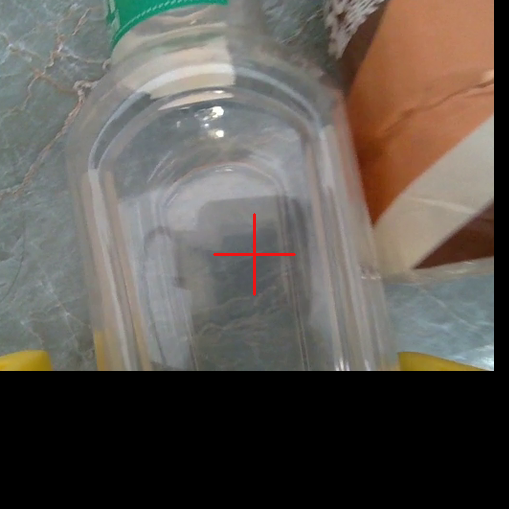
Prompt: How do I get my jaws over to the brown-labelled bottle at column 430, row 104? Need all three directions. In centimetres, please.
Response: Right: 3.8 centimeters, then up: 6.3 centimeters, then forward: 0.3 centimeters

